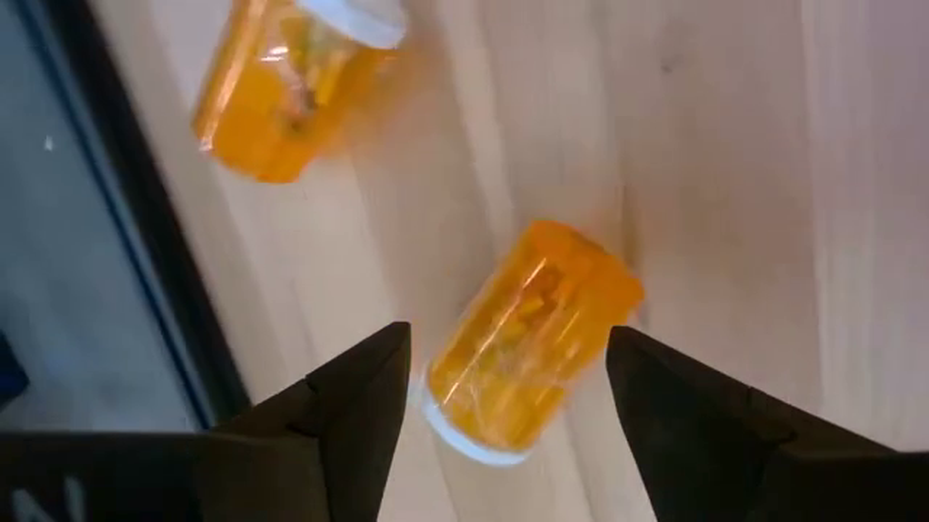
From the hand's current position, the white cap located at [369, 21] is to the left.
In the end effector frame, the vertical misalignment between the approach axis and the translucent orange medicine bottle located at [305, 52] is 2.6 in up.
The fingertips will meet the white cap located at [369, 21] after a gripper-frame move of 1.5 in left, 2.9 in up and 1.7 in forward.
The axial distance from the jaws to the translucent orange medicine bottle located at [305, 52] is 1.6 in.
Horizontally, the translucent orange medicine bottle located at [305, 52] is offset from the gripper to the left.
